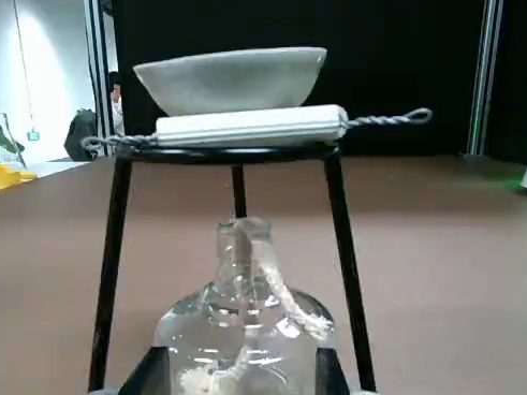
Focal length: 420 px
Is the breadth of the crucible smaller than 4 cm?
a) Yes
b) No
a)
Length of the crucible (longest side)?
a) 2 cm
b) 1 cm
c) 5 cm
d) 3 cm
c)
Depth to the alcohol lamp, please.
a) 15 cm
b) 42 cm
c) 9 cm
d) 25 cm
a)
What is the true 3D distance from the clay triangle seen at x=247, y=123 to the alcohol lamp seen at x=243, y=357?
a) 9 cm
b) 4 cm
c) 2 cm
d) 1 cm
a)
